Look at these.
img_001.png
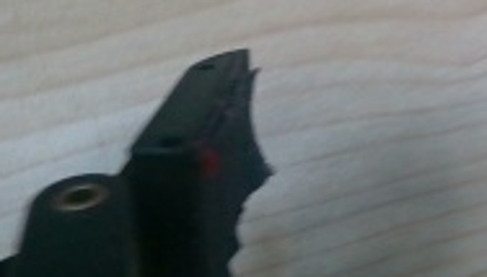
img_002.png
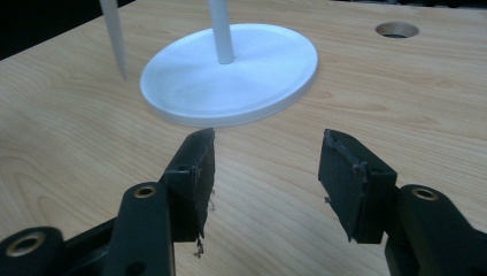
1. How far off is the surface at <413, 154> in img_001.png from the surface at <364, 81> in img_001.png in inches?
0.9
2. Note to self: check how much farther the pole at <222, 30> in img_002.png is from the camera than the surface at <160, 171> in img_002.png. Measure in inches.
2.4
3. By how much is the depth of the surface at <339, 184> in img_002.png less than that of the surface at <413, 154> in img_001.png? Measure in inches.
1.6
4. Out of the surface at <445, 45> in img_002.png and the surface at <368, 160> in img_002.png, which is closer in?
surface at <368, 160> in img_002.png
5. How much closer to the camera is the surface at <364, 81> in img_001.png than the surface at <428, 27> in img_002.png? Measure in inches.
6.9
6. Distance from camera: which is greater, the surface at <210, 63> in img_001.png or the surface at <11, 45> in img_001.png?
surface at <11, 45> in img_001.png
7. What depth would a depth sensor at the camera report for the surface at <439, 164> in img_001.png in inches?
5.0
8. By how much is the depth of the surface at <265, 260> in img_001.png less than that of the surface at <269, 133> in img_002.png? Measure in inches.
3.9
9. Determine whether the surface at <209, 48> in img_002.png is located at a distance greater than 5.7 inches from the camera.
Yes
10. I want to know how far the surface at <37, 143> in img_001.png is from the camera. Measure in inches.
5.4
